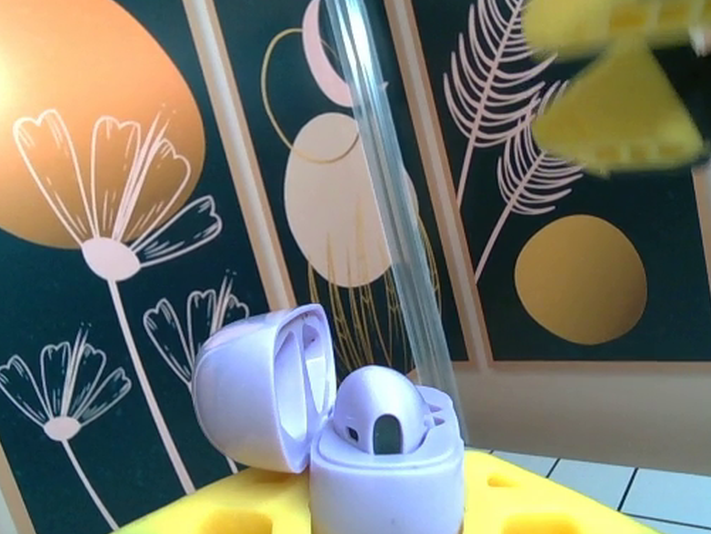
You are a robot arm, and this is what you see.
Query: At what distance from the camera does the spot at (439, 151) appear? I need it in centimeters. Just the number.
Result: 81.9
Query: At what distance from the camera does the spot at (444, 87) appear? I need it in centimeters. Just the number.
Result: 78.5
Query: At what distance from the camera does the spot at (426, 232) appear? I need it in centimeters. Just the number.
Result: 87.0
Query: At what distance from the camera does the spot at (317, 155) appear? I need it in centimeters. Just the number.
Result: 78.2
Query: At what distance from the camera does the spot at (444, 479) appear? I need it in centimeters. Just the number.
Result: 6.5
